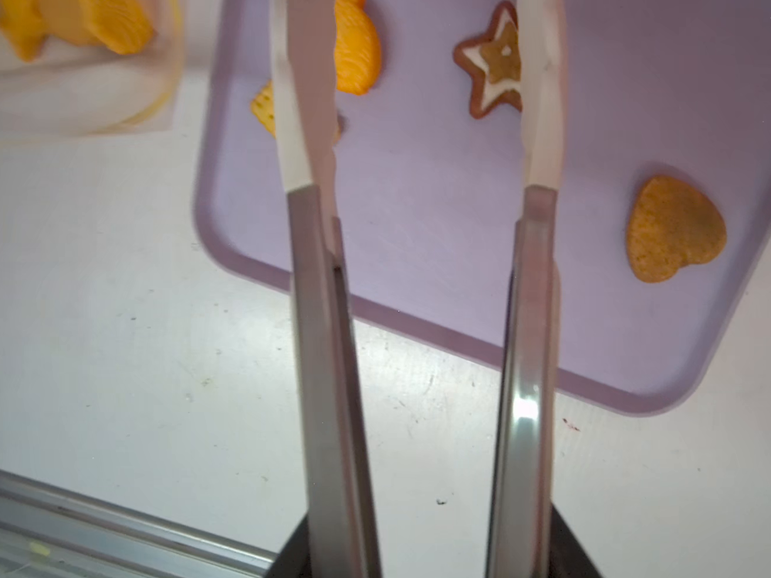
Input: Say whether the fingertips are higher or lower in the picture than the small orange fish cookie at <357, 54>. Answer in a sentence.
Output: In the picture, the fingertips appear lower than the small orange fish cookie at <357, 54>.
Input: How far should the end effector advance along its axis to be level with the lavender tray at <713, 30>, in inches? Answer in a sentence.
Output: For the fingertips to be even with the lavender tray at <713, 30>, the arm must advance 6.9 in.
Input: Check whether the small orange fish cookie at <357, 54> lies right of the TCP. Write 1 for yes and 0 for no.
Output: 0
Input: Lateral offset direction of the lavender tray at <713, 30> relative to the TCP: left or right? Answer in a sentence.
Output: Measured against the claw, the lavender tray at <713, 30> lies right.
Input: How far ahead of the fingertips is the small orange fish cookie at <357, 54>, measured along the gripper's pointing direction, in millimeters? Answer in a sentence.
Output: In the gripper's forward direction, the gap from the tips to the small orange fish cookie at <357, 54> measures 172 mm.
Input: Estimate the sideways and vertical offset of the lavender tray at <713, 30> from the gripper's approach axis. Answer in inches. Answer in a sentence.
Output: To line the gripper up with the lavender tray at <713, 30> in its own frame, it should move 5.6 in right and 4.1 in up.
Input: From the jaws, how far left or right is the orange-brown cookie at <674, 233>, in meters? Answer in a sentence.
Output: In the left-right direction, the orange-brown cookie at <674, 233> is displaced from the claw by 0.127 m right.
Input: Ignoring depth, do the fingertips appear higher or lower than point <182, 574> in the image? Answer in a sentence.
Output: In the image, the fingertips appear higher than point <182, 574>.
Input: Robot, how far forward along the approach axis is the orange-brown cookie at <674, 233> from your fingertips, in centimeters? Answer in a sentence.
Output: The approach depth from the fingertips to the orange-brown cookie at <674, 233> is about 13.9 cm.
